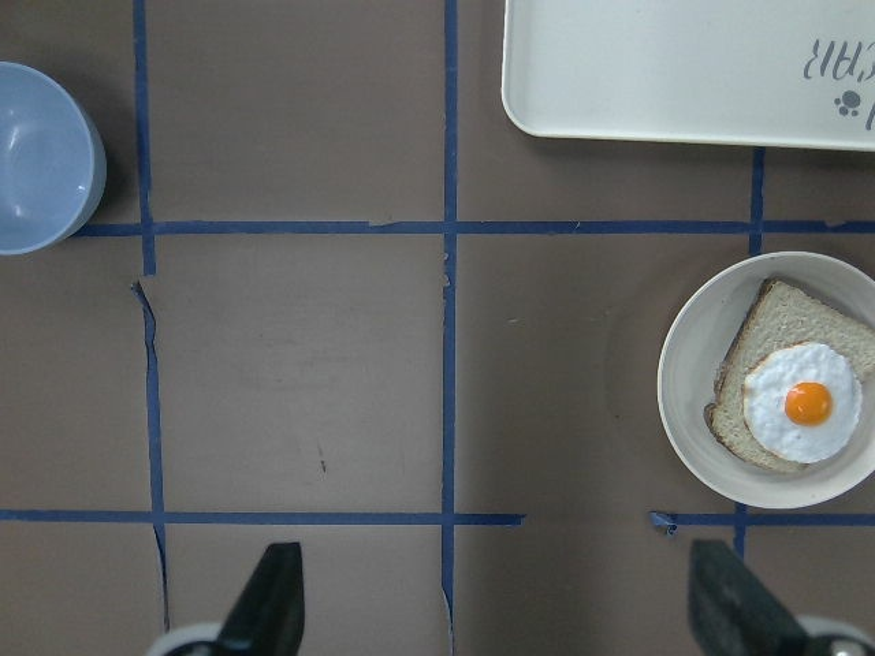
How far is the bread at 785,317 in front of your fingers, counting only the gripper's forward direction (centimetres)?
=> ~33cm
is the bread at 785,317 more right than the gripper fingers
Reply YES or NO.
=> YES
My hand camera: how far up or down to the bread at 785,317 from my aim (centimetres)?
=> up by 3cm
